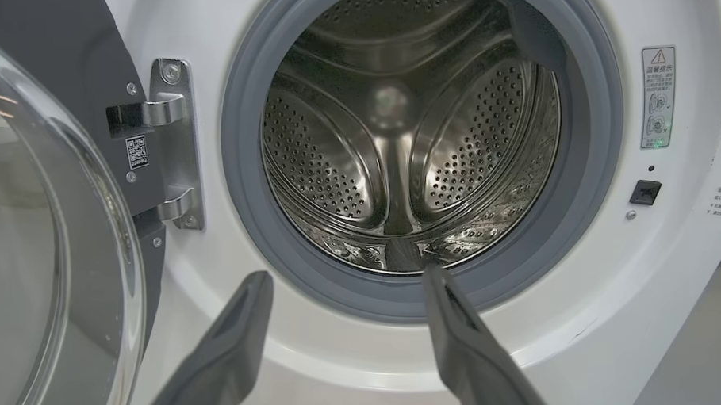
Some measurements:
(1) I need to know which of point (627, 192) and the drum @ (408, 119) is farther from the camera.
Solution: The drum @ (408, 119).
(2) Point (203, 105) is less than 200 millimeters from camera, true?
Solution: No.
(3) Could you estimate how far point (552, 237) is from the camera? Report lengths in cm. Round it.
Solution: ~35 centimeters.
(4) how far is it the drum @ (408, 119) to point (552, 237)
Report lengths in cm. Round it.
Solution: ~32 centimeters.
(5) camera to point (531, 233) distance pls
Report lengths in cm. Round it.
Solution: ~37 centimeters.
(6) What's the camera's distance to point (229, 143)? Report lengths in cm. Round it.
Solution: ~30 centimeters.
